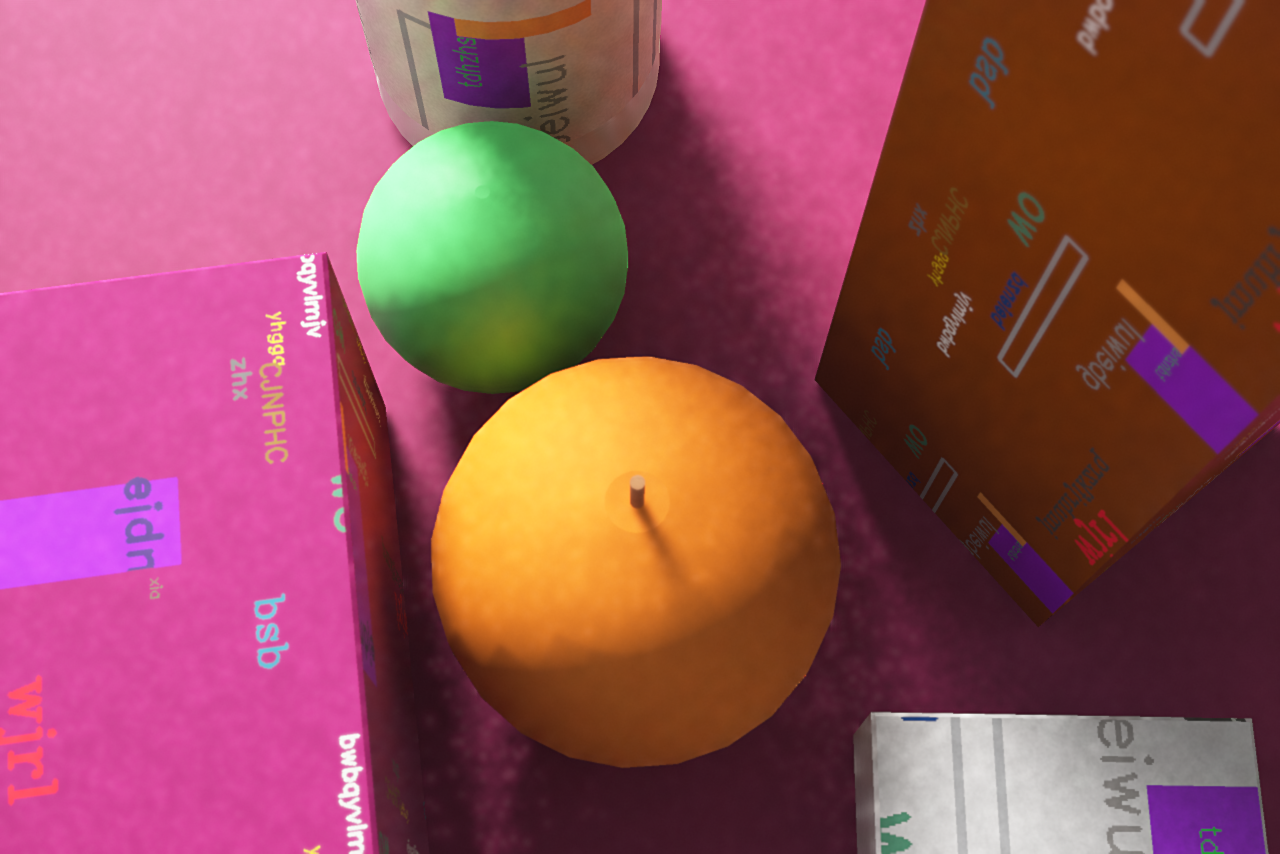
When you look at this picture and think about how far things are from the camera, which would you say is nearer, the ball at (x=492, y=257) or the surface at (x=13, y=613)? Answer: surface at (x=13, y=613)
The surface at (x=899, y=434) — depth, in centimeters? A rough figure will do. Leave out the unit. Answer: 33
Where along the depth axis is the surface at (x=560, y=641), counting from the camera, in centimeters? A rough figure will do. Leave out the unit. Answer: 27
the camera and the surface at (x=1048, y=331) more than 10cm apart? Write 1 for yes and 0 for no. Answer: 1
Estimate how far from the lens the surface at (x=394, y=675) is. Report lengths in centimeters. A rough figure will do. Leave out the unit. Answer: 30
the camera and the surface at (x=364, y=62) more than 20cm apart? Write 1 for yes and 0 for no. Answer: 1
